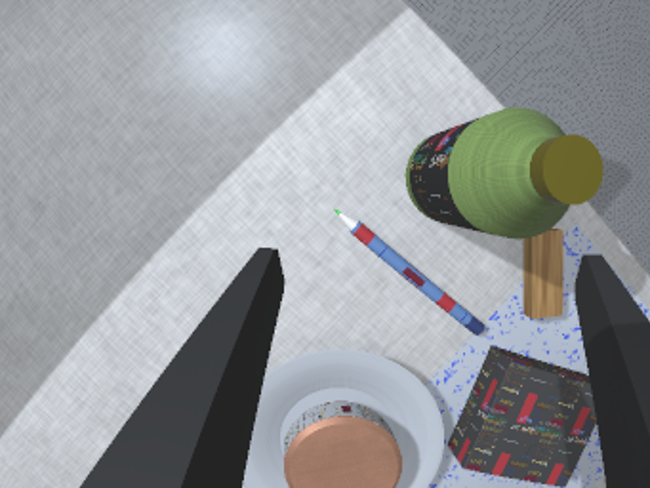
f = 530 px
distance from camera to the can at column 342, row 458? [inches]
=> ~14.1 inches.
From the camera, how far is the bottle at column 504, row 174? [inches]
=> ~9.1 inches.
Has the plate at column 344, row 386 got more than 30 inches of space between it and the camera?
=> No.
